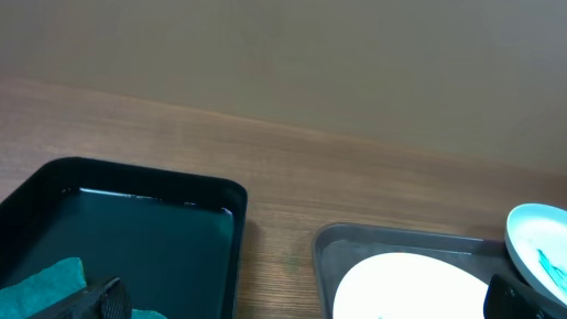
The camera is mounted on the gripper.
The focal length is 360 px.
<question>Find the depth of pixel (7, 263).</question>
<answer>28.1 centimetres</answer>
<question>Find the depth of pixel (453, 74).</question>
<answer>56.9 centimetres</answer>
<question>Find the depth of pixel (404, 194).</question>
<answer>49.3 centimetres</answer>
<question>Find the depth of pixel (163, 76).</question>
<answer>57.7 centimetres</answer>
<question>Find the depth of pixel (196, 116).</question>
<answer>58.0 centimetres</answer>
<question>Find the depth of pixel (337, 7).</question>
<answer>52.1 centimetres</answer>
